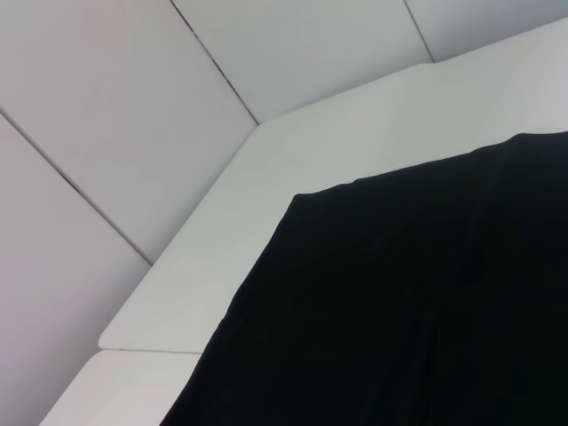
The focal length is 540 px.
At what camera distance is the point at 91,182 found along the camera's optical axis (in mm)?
871

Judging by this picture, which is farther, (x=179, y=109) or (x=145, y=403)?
(x=179, y=109)

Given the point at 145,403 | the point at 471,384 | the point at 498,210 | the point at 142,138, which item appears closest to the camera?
the point at 471,384

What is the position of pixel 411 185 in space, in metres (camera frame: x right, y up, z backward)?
(0.148, 0.036, -0.652)

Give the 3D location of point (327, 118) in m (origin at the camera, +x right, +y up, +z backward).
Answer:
(0.069, 0.172, -0.959)

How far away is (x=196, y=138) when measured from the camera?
3.383ft

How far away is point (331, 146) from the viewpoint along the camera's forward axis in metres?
0.865

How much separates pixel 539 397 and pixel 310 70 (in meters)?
0.758

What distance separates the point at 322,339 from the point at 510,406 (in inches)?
7.88

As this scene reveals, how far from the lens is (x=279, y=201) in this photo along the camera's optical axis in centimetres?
82.5

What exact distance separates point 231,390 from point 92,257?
41.5cm

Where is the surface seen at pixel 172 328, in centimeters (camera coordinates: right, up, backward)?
(-15.6, -15.3, -72.1)

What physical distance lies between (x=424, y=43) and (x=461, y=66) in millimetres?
104

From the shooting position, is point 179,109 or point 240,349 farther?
point 179,109

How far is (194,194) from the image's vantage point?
102.2cm

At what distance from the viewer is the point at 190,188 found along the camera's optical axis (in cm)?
101.6

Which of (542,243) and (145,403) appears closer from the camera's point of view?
(542,243)

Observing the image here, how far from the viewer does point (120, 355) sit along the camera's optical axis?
749 millimetres

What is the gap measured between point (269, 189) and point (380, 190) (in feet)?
0.800

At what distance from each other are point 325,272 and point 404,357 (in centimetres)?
17.3

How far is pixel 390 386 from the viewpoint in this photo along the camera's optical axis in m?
0.448

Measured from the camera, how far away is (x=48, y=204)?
816 mm

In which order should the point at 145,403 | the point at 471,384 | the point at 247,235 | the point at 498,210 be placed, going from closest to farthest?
the point at 471,384 → the point at 498,210 → the point at 145,403 → the point at 247,235
